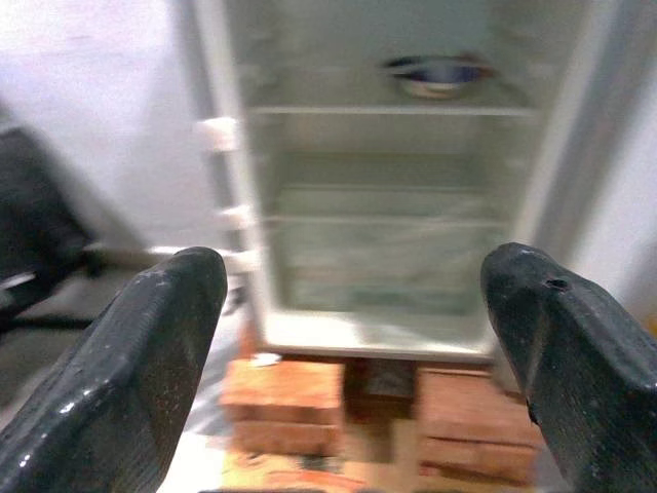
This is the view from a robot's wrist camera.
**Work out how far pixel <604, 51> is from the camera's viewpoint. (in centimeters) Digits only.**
38.3

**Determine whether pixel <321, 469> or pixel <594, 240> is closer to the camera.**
pixel <594, 240>

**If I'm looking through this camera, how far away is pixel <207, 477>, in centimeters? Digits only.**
79.0

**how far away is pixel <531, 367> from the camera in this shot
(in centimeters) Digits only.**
8.0

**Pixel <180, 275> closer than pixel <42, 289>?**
yes

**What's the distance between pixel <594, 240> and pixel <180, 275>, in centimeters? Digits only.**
46.1

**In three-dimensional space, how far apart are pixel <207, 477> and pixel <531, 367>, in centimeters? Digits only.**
86.7

